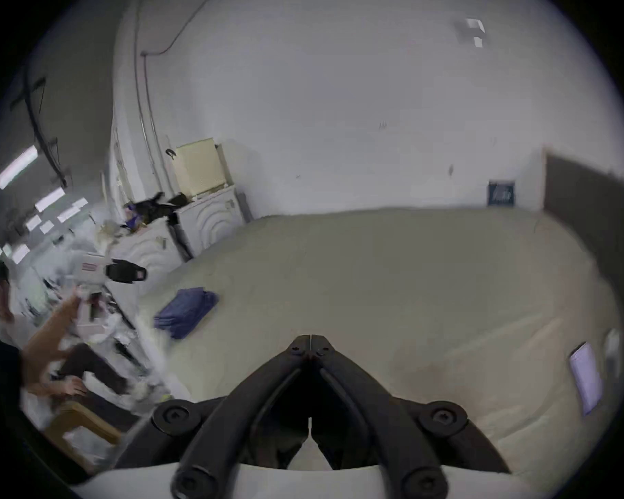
[request] From the camera, how far is pixel (349, 241)? Reply in plain English.
[reply] From where the picture was taken, pixel (349, 241) is about 78.8 cm away.
[request] Can you measure pixel (190, 106) to pixel (346, 314)? Reply in plain English.
[reply] A straight line from pixel (190, 106) to pixel (346, 314) would be 238.9 cm long.
[request] How far back from the lens is pixel (346, 314)? Reply in plain English.
[reply] Along the camera's viewing axis, pixel (346, 314) is 44.1 cm out.
[request] From where this photo was taken, how far away is pixel (215, 162)? Reply in plain English.
[reply] Relative to the camera, pixel (215, 162) sits at a depth of 146.9 cm.
[request] Report the depth value at pixel (190, 106). Reply in plain English.
[reply] The distance from the camera to pixel (190, 106) is 142.9 cm.
[request] Pixel (349, 241) is how far from pixel (225, 335)? Reply in plain English.
[reply] distance from pixel (225, 335) to pixel (349, 241) is roughly 57.3 cm
